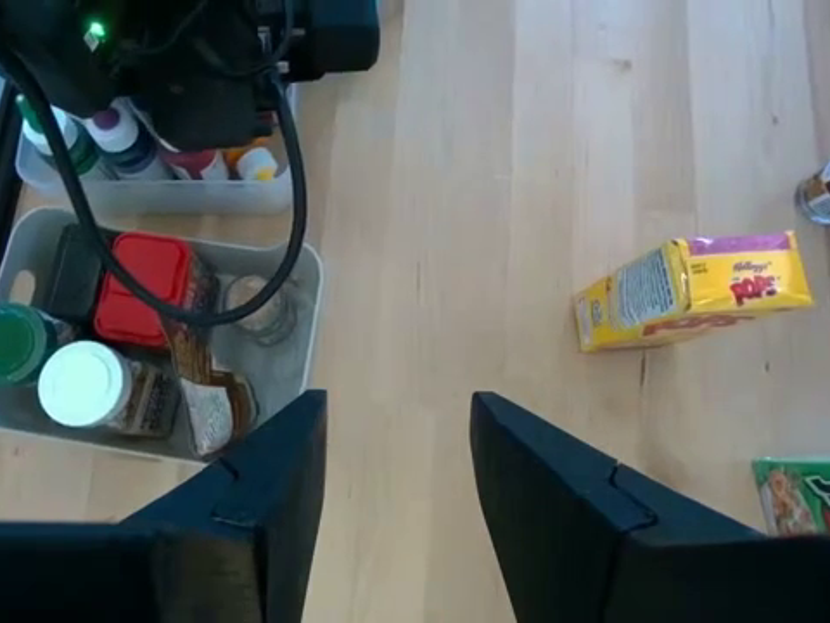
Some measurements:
Prompt: The small jar at pixel (108,390) — how far ahead of the fingertips along the approach axis?
1) 69.6 centimeters 2) 16.1 centimeters 3) 144.7 centimeters 4) 33.4 centimeters
Response: 2

Prompt: gap between jaw tips and the red box at pixel (154,256)?
1) 26.1 centimeters 2) 54.9 centimeters 3) 79.6 centimeters 4) 37.8 centimeters
Response: 1

Prompt: am i left of the small jar at pixel (108,390)
1) Yes 2) No
Response: 2

